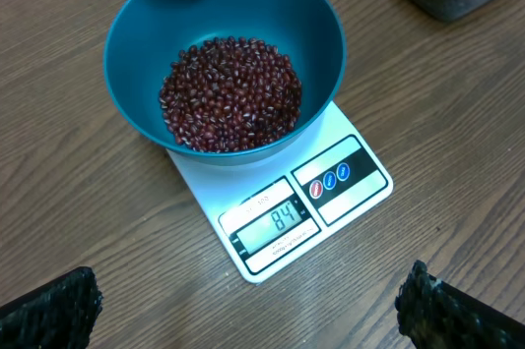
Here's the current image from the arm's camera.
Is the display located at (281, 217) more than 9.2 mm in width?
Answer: yes
